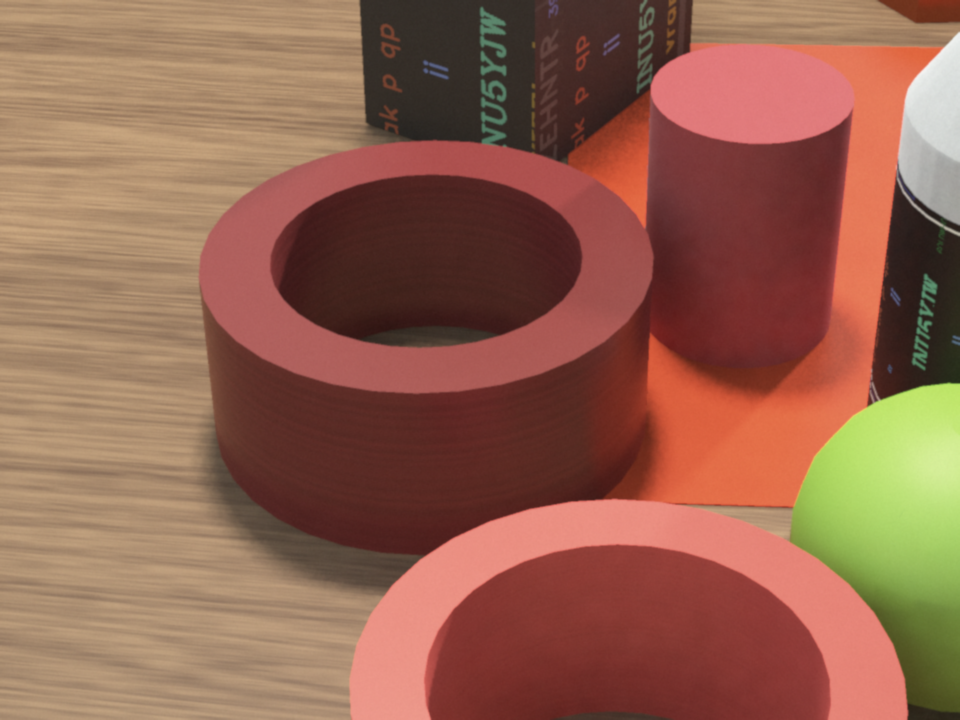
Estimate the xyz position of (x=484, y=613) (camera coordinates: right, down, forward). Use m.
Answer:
(0.001, 0.051, 0.415)

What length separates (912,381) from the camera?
18.53 inches

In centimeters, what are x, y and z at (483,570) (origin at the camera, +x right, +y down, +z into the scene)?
(0.1, 4.2, 41.3)

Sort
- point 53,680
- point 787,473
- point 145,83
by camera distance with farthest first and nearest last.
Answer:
point 145,83
point 787,473
point 53,680

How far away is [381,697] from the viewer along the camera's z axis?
1.262ft

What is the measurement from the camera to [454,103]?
24.55 inches

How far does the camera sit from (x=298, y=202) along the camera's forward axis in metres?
0.524

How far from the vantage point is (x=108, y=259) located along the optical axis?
0.592 meters

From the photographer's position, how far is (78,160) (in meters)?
0.636

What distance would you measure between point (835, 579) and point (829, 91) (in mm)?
162

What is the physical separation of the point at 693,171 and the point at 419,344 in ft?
0.299

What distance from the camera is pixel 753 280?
0.529 meters

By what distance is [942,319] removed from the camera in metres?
0.455

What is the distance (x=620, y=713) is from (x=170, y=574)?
0.369 ft

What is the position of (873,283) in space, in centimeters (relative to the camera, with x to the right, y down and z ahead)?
(11.0, -2.1, 57.6)

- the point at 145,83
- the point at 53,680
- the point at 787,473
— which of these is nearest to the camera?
the point at 53,680

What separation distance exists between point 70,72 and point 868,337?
0.934ft

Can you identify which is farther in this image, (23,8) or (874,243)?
(23,8)

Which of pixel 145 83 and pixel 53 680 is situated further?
pixel 145 83

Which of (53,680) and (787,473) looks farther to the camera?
(787,473)

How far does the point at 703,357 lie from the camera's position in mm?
546

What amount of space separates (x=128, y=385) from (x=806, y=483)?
7.64 inches

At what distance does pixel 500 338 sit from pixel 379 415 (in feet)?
0.113
